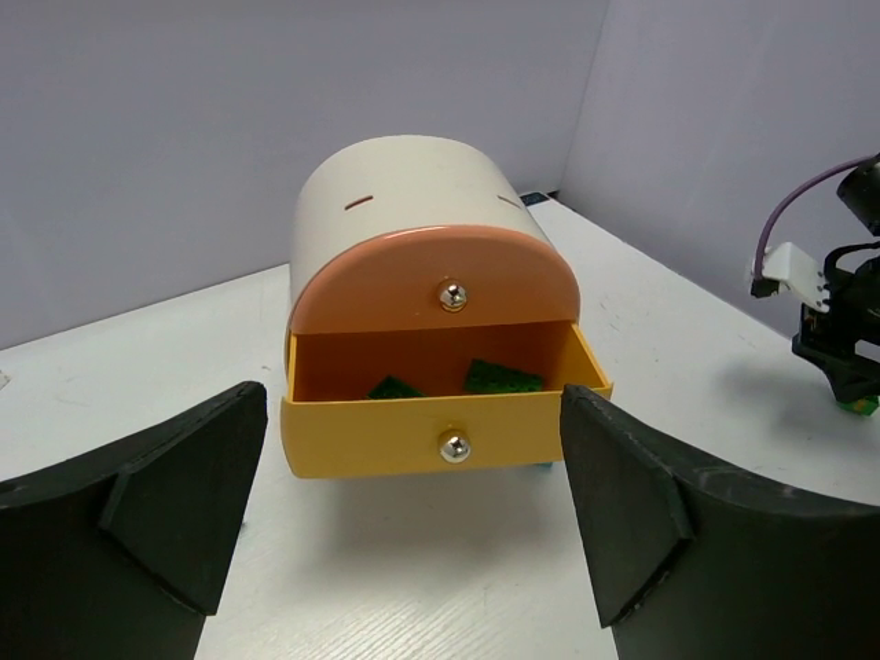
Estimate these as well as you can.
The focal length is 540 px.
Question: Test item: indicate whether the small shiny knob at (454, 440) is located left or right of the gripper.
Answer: right

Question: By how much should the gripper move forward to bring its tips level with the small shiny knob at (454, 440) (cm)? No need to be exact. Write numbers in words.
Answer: nine centimetres

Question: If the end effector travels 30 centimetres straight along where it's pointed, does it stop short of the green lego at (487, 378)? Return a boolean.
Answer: false

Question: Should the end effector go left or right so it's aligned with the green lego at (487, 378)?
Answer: right

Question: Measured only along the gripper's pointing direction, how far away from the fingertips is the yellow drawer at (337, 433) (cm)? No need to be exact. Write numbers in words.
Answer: nine centimetres

